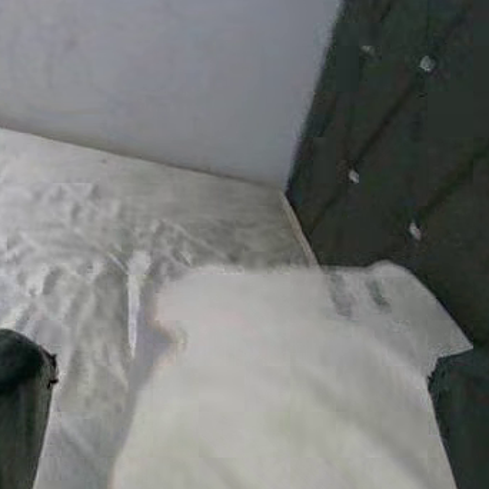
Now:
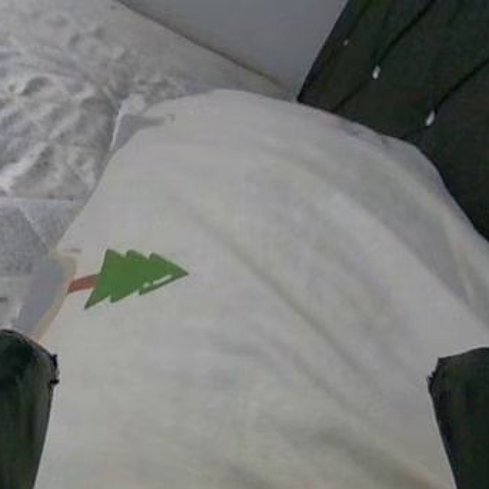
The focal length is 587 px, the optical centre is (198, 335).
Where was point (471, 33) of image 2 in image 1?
[432, 152]
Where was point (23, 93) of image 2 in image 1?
[43, 293]
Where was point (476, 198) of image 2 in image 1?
[476, 323]
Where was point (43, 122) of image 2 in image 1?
[66, 321]
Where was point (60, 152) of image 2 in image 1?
[87, 349]
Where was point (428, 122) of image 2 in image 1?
[412, 232]
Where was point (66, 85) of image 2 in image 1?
[77, 267]
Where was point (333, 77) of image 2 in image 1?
[316, 177]
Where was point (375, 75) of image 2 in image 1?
[354, 179]
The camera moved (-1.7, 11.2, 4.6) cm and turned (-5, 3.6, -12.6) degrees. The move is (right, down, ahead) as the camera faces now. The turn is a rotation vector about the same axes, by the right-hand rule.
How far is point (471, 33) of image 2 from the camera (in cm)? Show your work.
Match in image 1: (432, 152)
Lens distortion: small
Corrected for the turn = (432, 152) rotated by (5, -3.6, 12.6) degrees = (436, 152)
Parallax in y = 152 − 33 = 119 px
Pixels from centre = 152 − 335 = -183 px
Depth = (focal length × move down − pixels from centre × move ahead) ÷ parallax = (587 × 11.2 − (-183) × 4.6) ÷ 119 = (6574.4 − (-841.8)) ÷ 119 = 7416.2 ÷ 119 = 62.3 cm
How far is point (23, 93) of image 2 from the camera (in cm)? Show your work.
Match in image 1: (43, 293)
Lens distortion: small
Corrected for the turn = (43, 293) rotated by (5, -3.6, 12.6) degrees = (20, 202)
Parallax in y = 202 − 93 = 109 px
Pixels from centre = 202 − 335 = -133 px
Depth = (focal length × move down − pixels from centre × move ahead) ÷ parallax = (587 × 11.2 − (-133) × 4.6) ÷ 109 = (6574.4 − (-611.8)) ÷ 109 = 7186.2 ÷ 109 = 65.9 cm
